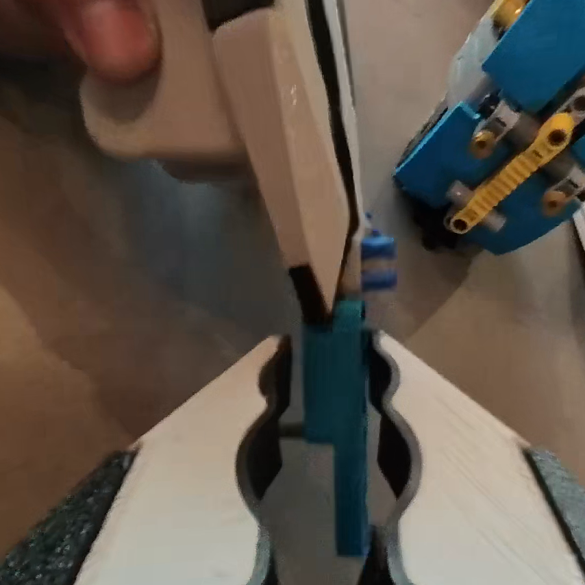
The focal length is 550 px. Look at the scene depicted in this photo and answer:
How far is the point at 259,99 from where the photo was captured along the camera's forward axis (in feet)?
0.407

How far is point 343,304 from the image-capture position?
5.61 inches

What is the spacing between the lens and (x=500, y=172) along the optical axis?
19.8 cm

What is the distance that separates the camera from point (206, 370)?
181 mm

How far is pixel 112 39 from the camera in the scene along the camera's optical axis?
136 mm

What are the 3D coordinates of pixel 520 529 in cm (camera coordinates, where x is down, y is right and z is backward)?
(3.4, 3.3, -7.1)

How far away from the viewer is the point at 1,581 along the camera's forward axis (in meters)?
0.069

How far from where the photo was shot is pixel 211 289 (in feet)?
0.645

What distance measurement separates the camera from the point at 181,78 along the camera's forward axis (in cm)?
13.9

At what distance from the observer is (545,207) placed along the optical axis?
19.2 cm

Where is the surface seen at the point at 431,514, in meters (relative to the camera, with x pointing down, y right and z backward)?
(0.033, 0.021, -0.075)

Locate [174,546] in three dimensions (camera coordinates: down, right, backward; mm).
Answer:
(36, -16, -72)
